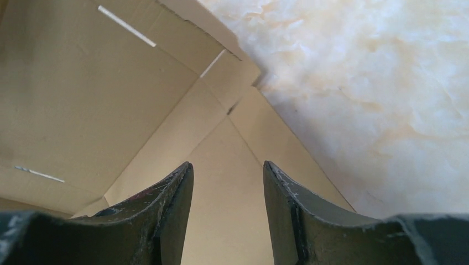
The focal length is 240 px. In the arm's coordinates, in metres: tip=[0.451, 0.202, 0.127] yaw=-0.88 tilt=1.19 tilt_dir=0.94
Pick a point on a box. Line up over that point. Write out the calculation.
Box: pixel (131, 99)
Where the gripper would land: (284, 177)
Offset right in the image ≈ -0.160 m
Offset up in the image ≈ 0.092 m
Image right, in the arm's axes = (cos(yaw), sin(yaw)) = (cos(-0.88), sin(-0.88)) = (0.637, -0.771)
Image up, in the arm's axes = (-sin(yaw), cos(yaw)) = (0.771, 0.637)
Move = offset right * image right + offset up * image up = -0.160 * (0.637, -0.771) + 0.092 * (0.771, 0.637) = (-0.031, 0.182) m
Target = tip + move = (0.451, 0.202) + (-0.031, 0.182) = (0.420, 0.384) m
Length of the move = sqrt((-0.031)^2 + 0.182^2) = 0.185 m
Already lined up (within 0.02 m)? 0.185 >= 0.02, so no
